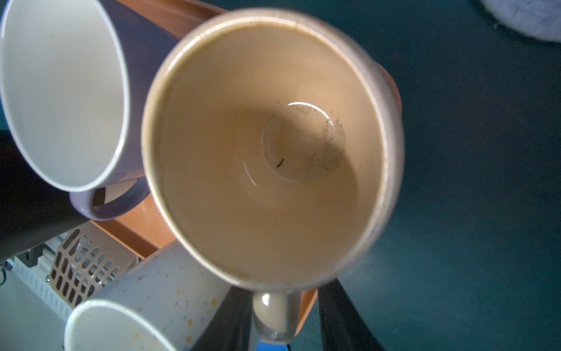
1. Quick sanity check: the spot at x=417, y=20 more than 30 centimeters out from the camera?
No.
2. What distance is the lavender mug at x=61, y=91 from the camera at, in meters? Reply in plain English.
Measured from the camera, the lavender mug at x=61, y=91 is 0.112 meters away.
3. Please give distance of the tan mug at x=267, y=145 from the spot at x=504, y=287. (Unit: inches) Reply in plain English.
A string stretched from the tan mug at x=267, y=145 to the spot at x=504, y=287 would measure 7.0 inches.
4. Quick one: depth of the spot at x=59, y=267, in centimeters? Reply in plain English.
The distance from the camera to the spot at x=59, y=267 is 22.1 centimeters.
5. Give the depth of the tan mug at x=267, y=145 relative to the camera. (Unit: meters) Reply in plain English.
The z-distance from the camera to the tan mug at x=267, y=145 is 0.133 meters.
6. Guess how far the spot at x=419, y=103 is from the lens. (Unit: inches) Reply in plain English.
Seen from the camera, the spot at x=419, y=103 lies at a depth of 5.0 inches.
